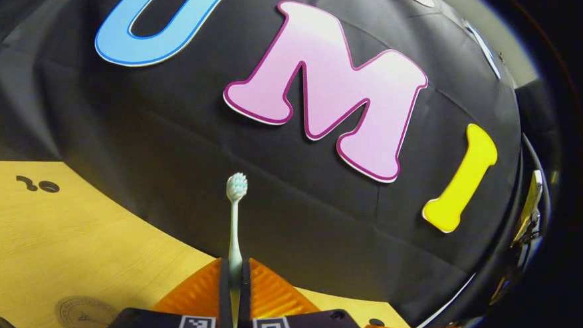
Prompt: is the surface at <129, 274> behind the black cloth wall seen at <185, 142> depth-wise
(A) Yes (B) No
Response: B

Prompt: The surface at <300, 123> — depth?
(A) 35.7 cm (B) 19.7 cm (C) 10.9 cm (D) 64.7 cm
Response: A

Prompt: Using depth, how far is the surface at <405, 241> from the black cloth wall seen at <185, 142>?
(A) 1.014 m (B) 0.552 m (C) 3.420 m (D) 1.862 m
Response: B

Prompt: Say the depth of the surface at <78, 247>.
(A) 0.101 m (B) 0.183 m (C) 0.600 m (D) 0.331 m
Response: B

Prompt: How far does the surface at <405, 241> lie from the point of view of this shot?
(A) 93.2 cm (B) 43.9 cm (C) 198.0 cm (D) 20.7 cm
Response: B

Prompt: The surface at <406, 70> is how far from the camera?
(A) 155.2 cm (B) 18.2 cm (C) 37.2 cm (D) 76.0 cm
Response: C

